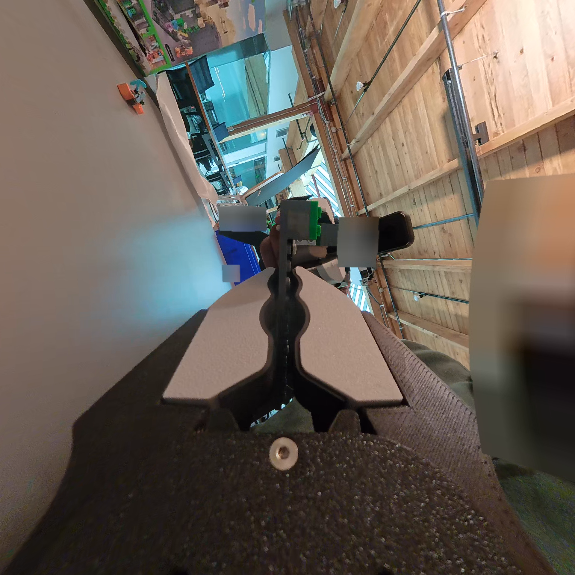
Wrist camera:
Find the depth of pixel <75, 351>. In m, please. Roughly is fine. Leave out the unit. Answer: 0.1
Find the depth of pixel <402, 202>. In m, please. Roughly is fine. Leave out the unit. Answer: 4.2
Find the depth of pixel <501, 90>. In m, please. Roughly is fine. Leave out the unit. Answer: 2.3
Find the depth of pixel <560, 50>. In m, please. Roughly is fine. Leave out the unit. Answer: 1.8
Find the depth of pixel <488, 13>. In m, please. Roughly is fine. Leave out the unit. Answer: 2.2
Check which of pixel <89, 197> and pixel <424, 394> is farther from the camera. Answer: pixel <89, 197>
